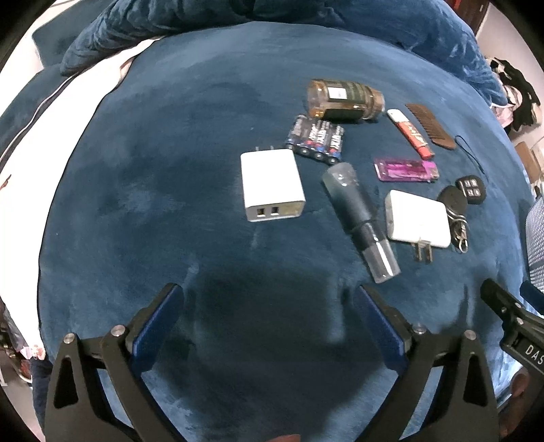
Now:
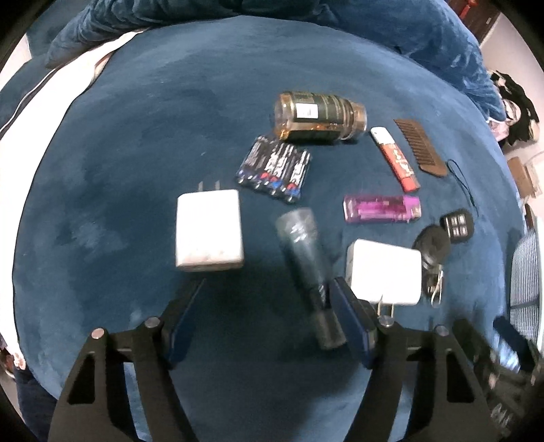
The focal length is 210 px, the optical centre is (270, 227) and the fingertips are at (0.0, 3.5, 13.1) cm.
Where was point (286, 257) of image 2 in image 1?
[334, 203]
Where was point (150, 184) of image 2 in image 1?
[201, 154]
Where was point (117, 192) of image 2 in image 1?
[166, 163]
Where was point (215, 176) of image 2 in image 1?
[266, 144]
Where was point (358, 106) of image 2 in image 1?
[376, 91]
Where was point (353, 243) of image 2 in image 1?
[389, 193]
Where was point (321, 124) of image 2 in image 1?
[349, 104]
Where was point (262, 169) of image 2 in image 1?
[307, 138]
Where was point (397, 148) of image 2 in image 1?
[412, 125]
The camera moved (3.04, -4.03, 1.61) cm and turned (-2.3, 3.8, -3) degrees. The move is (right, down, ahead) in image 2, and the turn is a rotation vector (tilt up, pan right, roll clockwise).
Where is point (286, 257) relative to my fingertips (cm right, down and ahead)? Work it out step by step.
In image 1: (334, 203)
Lens distortion: small
With the camera's turn undone = (334, 203) rotated by (2.3, -3.8, 3) degrees = (321, 198)
Shift in y = 198 - 257 = -59 px
Pixels from centre = 198 - 227 = -29 px
Depth = (focal length · move down - pixels from centre · move ahead) / shift = (210 · (-4.03) - (-29) · 1.61) / (-59) = (-846.3 - (-46.69)) / (-59) = -799.61 / (-59) = 13.6 cm
Right of the camera = (x - centre x) · depth / focal length = (286 - 270) · 13.6 / 210 = 1.0 cm
Down from the camera = (y - centre y) · depth / focal length = (257 - 227) · 13.6 / 210 = 1.9 cm
From the fingertips = (right, down, depth) - fingertips = (1.0, 1.9, 13.6) - (0.0, 3.5, 13.1) = (1.0, -1.6, 0.5) cm
Between the fingers? maybe
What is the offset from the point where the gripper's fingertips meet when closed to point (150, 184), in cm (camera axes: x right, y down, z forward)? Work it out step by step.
In image 1: (201, 154)
Lens distortion: large, but it mostly cancels out here
With the camera's turn undone = (201, 154) rotated by (2.3, -3.8, 3) degrees = (188, 138)
Shift in y = 138 - 184 = -46 px
Pixels from centre = 138 - 227 = -89 px
Depth = (focal length · move down - pixels from centre · move ahead) / shift = (210 · (-4.03) - (-89) · 1.61) / (-46) = (-846.3 - (-143.29)) / (-46) = -703.01 / (-46) = 15.3 cm
Right of the camera ≈ -10.1 cm
Down from the camera ≈ -3.6 cm
From the fingertips = (right, down, depth) - fingertips = (-10.1, -3.6, 15.3) - (0.0, 3.5, 13.1) = (-10.1, -7.1, 2.2) cm
Between the fingers? no
